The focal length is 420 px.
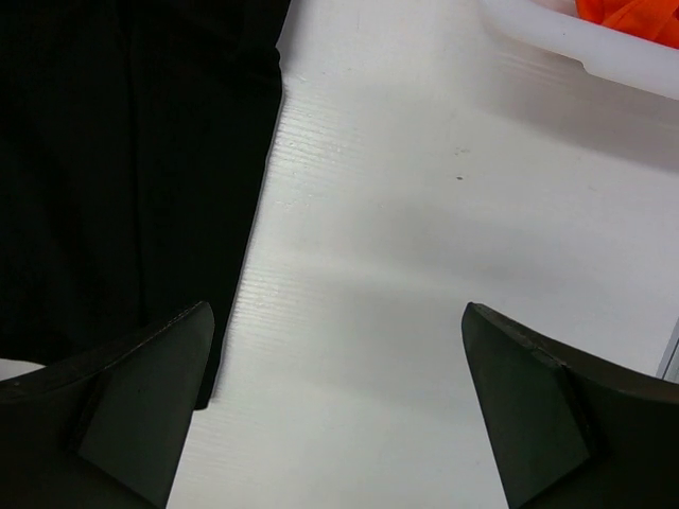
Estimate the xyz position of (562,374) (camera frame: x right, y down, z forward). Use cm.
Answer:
(4.5, 2.4, 8.2)

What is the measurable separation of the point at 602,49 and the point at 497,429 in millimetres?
144

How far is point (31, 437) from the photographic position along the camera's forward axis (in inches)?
2.49

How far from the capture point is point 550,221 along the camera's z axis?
0.272 m

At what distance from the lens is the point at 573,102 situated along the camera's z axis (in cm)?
26.0

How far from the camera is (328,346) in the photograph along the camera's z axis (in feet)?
0.936

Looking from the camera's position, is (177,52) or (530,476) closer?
(530,476)

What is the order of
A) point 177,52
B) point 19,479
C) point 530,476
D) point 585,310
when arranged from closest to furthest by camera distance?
point 19,479, point 530,476, point 177,52, point 585,310

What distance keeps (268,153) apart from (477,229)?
0.471ft

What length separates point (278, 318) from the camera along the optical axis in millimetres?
282

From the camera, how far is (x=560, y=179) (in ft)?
0.879

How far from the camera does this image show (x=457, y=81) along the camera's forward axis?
0.258 meters

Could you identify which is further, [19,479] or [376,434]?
[376,434]

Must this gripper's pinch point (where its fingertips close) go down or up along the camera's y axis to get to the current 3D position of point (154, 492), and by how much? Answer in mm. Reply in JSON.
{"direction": "down", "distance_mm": 39}

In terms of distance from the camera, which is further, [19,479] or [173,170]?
[173,170]

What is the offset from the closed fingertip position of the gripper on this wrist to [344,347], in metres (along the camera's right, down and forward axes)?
(0.006, 0.044, 0.137)

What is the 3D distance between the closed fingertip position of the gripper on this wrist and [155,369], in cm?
6.4

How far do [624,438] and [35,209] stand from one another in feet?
1.033

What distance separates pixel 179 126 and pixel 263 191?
64mm

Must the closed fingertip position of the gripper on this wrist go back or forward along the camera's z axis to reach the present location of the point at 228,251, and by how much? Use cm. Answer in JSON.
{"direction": "forward", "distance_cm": 12.5}

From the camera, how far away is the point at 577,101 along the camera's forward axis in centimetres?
26.0

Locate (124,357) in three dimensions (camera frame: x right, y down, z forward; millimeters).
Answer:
(-47, 24, 93)

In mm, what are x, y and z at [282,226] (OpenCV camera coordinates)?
(-34, -17, 272)

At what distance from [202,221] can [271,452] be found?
171 millimetres

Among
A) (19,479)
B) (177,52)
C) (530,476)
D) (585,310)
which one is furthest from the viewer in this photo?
(585,310)

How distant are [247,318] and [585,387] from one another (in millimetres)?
233

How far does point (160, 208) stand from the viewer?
0.874ft
